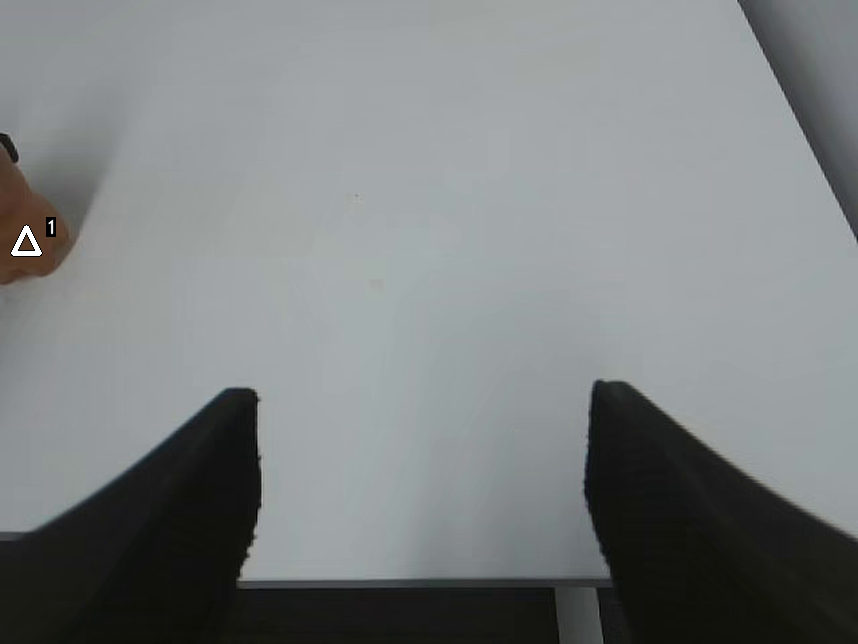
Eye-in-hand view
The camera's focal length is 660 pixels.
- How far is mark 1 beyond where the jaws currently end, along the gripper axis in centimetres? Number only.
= 28.4
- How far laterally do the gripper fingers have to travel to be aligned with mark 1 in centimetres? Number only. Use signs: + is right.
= -23.4
